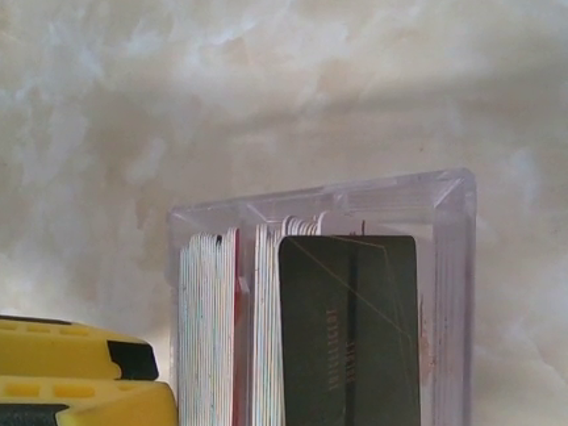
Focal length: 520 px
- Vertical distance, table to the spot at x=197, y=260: 58 mm
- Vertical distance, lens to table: 179 mm
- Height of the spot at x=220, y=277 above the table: 57 mm
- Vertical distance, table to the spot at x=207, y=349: 58 mm
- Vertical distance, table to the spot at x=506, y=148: 0 mm
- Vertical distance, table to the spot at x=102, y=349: 45 mm
